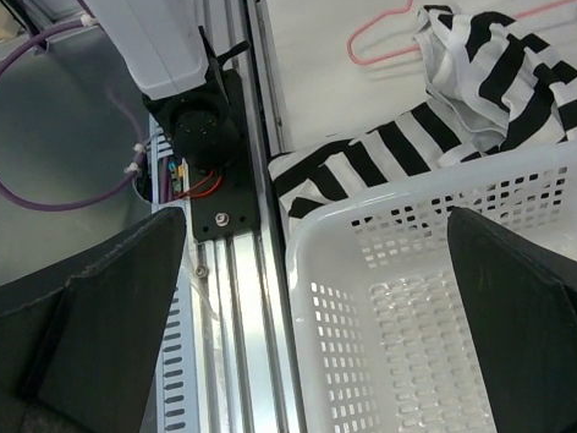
which way to nudge the arm for the basket at (390,371), left or right
right
How far in front of the end effector tip, along its axis, is the basket at (390,371)?
~3.6 cm
